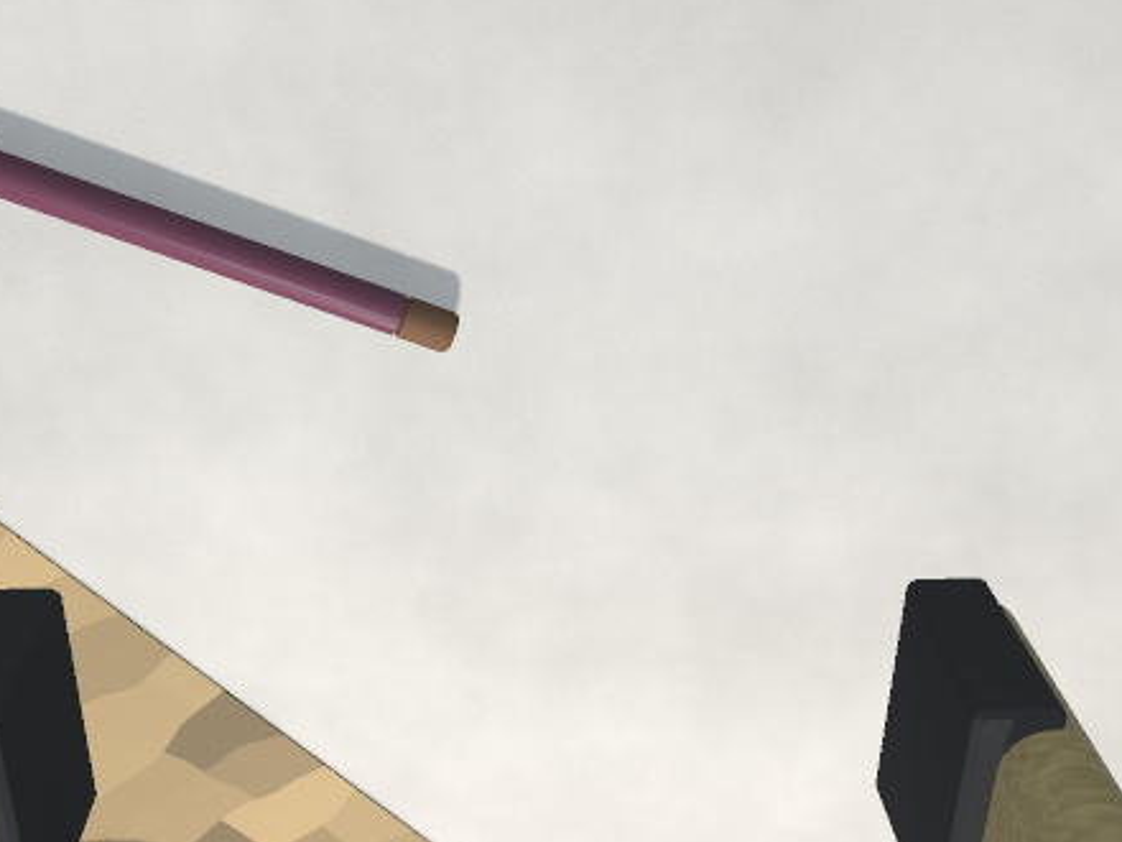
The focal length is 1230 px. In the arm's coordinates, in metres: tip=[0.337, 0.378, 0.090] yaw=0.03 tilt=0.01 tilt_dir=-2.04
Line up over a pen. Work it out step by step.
Pen: pixel (187, 241)
Where the gripper would land: (486, 105)
Error right in the image ≈ -0.065 m
Error up in the image ≈ -0.027 m
Image right, in the arm's axes = (cos(yaw), sin(yaw)) = (cos(0.03), sin(0.03)) = (1.000, 0.030)
Image up, in the arm's axes = (-sin(yaw), cos(yaw)) = (-0.030, 1.000)
Move = error right * image right + error up * image up = -0.065 * (1.000, 0.030) + (-0.027) * (-0.030, 1.000) = (-0.064, -0.029) m
Goal = tip + move = (0.337, 0.378) + (-0.064, -0.029) = (0.273, 0.349) m
Distance to move = sqrt((-0.064)^2 + (-0.029)^2) = 0.070 m
Lined up before the move (within 0.02 m)? 0.070 >= 0.02, so no
